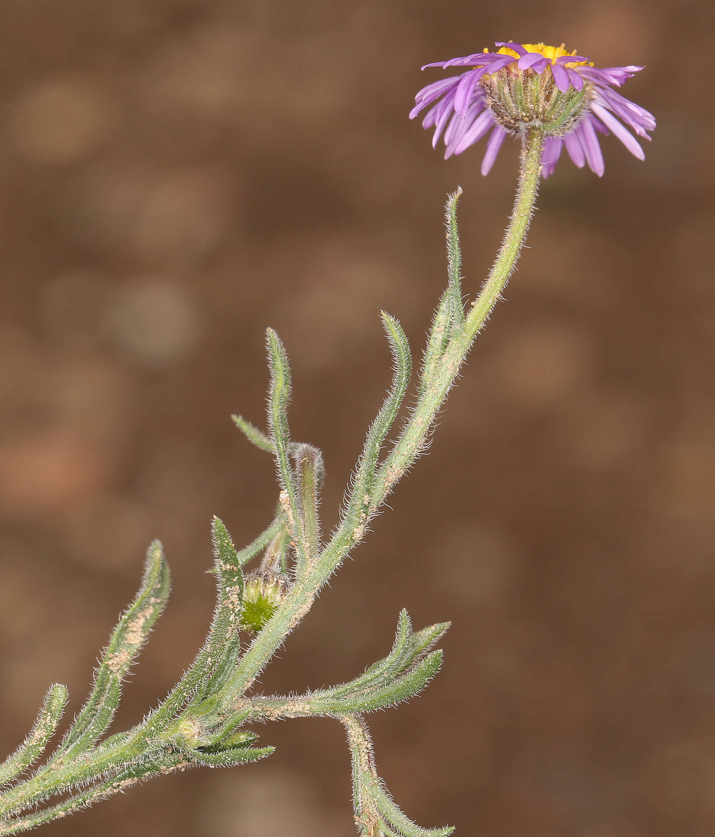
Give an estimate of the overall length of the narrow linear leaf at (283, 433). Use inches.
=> Best guess, 0.7 in.
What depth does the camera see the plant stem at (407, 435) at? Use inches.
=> It's about 3.9 in away.
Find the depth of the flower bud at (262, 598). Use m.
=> I'd estimate 0.098 m.
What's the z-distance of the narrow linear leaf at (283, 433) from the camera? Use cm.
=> That's 10.0 cm.
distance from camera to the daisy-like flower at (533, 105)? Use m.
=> The depth is 0.105 m.
